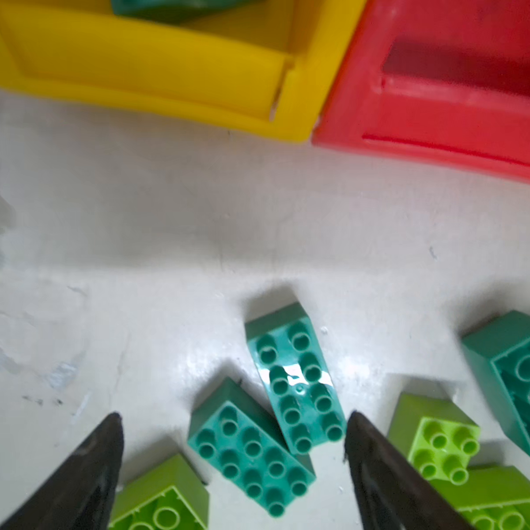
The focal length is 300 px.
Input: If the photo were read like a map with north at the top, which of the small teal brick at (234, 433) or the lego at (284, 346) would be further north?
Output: the lego
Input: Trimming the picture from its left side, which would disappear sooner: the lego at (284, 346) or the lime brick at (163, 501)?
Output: the lime brick
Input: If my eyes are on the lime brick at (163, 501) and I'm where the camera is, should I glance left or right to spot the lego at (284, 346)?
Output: right
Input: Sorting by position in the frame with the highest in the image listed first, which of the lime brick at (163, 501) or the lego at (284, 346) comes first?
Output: the lego
